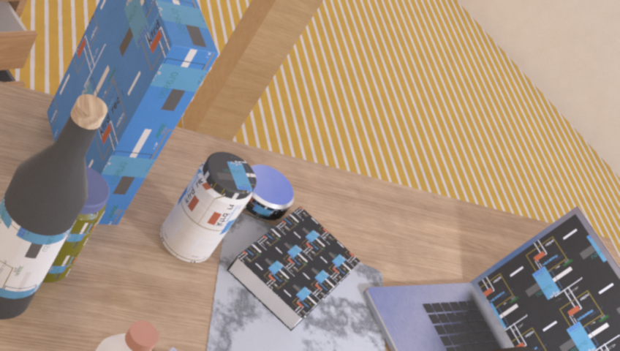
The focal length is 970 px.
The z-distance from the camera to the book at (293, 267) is 1.32m.
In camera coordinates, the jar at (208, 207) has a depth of 1.20m.
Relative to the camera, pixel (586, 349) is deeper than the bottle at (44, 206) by 0.44m.
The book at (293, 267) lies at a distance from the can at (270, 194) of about 0.13m.
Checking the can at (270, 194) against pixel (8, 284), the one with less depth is pixel (8, 284).
